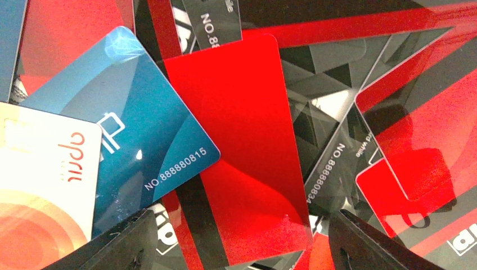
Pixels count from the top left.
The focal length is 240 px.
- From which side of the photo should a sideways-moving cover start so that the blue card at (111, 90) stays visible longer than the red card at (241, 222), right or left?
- Right.
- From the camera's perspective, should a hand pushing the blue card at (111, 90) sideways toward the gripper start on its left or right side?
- Left.
